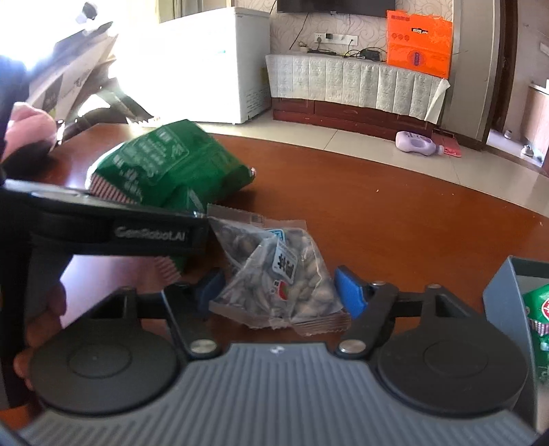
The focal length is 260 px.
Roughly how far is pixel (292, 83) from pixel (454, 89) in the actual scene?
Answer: I get 1.24 m.
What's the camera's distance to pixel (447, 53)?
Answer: Pixel (447, 53) sits about 1.02 m away.
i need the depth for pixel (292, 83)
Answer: I'd estimate 1.61 m.
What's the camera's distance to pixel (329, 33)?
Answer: It's 1.62 m away.
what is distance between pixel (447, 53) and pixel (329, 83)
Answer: Roughly 0.81 m in a straight line.
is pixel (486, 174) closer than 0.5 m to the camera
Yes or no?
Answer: no
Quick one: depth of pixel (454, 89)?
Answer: Roughly 1.41 m from the viewpoint.
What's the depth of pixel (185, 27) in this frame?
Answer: 1.37 m.
